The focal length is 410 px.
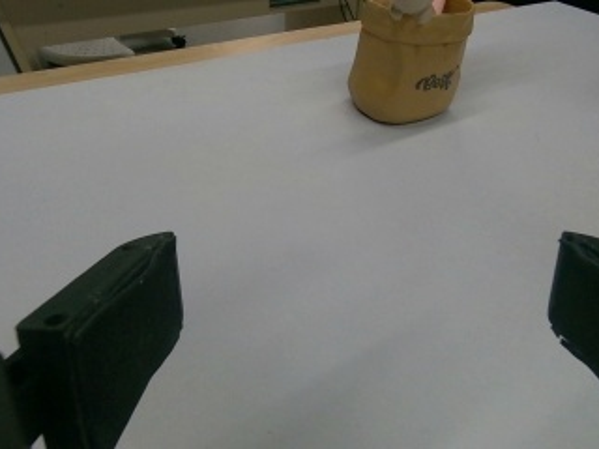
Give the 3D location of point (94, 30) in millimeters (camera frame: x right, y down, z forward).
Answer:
(-619, -587, 1255)

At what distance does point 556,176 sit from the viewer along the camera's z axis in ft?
0.847

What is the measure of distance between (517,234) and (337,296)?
11.1cm

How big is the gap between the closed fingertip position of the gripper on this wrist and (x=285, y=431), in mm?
77

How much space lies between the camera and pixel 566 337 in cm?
8.5

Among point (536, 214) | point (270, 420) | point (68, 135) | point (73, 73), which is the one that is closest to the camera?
point (270, 420)

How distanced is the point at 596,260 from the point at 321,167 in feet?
0.654

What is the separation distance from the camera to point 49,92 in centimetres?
33.9

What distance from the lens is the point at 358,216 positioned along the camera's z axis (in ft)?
0.752

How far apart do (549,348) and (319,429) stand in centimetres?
10.4

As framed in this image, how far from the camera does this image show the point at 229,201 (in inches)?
9.40

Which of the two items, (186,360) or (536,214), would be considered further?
(536,214)

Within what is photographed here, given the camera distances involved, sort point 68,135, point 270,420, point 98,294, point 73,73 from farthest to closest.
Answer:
1. point 73,73
2. point 68,135
3. point 270,420
4. point 98,294

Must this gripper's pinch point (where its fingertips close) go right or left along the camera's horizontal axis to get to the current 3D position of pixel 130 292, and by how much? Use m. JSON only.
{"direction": "left", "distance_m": 0.044}

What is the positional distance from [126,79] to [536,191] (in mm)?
336

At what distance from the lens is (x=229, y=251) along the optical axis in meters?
0.210

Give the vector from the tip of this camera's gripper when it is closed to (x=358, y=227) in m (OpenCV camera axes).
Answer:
(0.017, -0.006, 0.110)

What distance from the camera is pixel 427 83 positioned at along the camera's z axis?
0.281 m

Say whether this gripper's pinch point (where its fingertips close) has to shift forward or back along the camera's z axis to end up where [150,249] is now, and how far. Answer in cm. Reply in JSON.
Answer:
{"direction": "back", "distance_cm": 3.4}

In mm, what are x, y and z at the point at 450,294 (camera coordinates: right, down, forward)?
(72, 33, 189)

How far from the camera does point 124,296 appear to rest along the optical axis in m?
0.069

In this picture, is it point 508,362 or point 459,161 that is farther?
point 459,161

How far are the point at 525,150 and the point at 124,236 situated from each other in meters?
0.268

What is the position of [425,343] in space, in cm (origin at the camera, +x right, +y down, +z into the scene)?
(5.4, 5.1, 17.0)

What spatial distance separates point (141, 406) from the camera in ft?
0.499

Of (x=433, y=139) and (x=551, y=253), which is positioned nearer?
(x=551, y=253)

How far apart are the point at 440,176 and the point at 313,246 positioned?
0.340 ft
